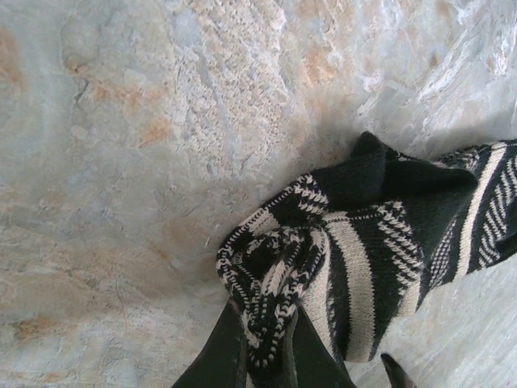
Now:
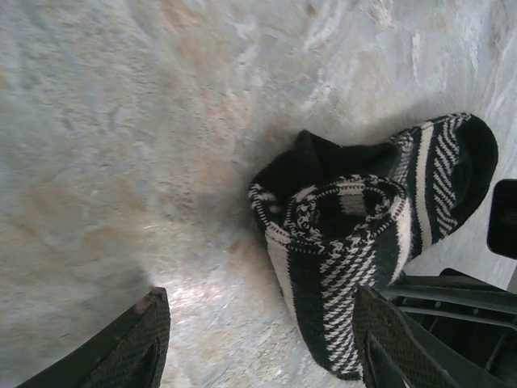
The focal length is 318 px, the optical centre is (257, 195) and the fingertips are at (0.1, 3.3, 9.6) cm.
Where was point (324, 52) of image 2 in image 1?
[434, 103]
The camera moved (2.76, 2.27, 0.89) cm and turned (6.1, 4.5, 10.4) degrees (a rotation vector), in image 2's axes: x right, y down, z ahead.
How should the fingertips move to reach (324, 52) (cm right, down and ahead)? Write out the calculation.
In image 1: (434, 103)
Lens distortion: small
Without the rotation = (434, 103) rotated by (-6.1, -4.5, -10.4) degrees = (383, 115)
Parallax in y = 115 − 52 = 63 px
Pixels from centre = 115 − 195 = -80 px
Depth = (focal length × move down − pixels from centre × move ahead) / parallax = (318 × 2.27 − (-80) × 0.89) / 63 = (721.86 − (-71.2)) / 63 = 793.06 / 63 = 12.6 cm
Right of the camera = (x − centre x) × depth / focal length = (324 − 257) × 12.6 / 318 = 2.7 cm
Down from the camera = (y − centre y) × depth / focal length = (52 − 195) × 12.6 / 318 = -5.7 cm
From the fingertips = (right, down, depth) − fingertips = (2.7, -5.7, 12.6) − (0.1, 3.3, 9.6) = (2.6, -9.0, 3.0) cm
Is that point where the fingertips would close? no
